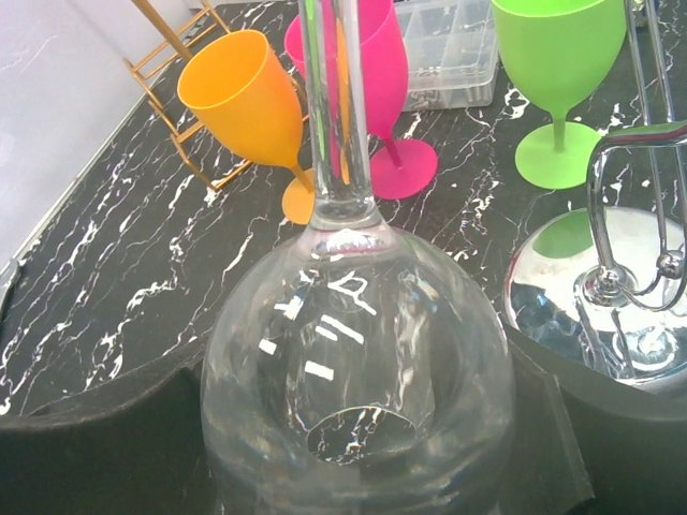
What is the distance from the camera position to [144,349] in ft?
1.565

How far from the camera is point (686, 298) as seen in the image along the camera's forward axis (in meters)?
0.286

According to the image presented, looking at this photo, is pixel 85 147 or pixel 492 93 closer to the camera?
pixel 492 93

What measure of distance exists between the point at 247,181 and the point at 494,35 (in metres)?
0.304

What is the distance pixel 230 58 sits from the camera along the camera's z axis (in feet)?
1.288

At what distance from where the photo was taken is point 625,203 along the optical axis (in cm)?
35.6

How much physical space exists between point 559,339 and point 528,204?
0.130 meters

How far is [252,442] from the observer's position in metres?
0.095

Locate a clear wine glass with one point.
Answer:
(359, 355)

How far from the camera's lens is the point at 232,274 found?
0.481 m

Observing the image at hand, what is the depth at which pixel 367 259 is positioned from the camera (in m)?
0.109

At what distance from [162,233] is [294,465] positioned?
1.674 feet

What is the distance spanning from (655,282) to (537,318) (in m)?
0.077

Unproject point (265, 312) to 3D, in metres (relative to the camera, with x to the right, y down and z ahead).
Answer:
(-0.018, 0.013, 0.107)

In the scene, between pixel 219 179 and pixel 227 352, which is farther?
pixel 219 179

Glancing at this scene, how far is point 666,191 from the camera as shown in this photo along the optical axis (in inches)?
13.67

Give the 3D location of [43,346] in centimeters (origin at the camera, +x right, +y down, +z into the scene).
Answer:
(-33.9, 10.0, 54.1)

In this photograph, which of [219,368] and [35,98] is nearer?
[219,368]
